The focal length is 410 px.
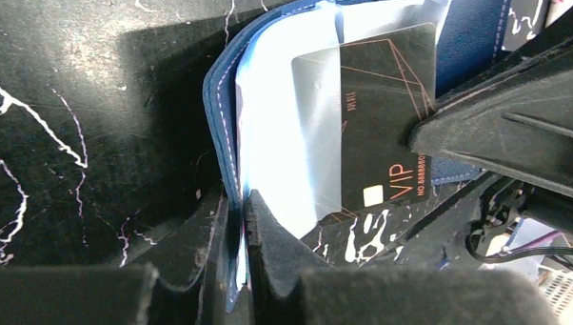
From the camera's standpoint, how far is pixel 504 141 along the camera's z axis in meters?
0.17

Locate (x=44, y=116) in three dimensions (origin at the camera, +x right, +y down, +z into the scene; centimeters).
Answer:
(-6.6, -1.2, 10.5)

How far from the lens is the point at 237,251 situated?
13.3 centimetres

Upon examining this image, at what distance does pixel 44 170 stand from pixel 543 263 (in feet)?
2.71

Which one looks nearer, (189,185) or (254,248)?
(254,248)

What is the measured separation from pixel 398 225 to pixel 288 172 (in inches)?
5.61

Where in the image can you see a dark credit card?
(383, 123)

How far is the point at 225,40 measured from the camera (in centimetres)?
13.6

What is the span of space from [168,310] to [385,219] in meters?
0.24

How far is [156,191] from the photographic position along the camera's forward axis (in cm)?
14.1

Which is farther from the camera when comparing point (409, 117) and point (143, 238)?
point (409, 117)

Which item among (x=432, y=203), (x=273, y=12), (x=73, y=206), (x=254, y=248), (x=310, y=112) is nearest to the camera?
(x=254, y=248)

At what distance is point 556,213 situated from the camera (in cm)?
42.2

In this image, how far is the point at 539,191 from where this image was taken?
1.422ft

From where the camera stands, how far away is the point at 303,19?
0.490 ft

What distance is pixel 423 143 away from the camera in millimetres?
173

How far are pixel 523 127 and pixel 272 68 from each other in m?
0.10

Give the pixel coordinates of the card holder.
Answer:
(468, 13)

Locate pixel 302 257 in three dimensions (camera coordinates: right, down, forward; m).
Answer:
(0.003, 0.019, 0.086)
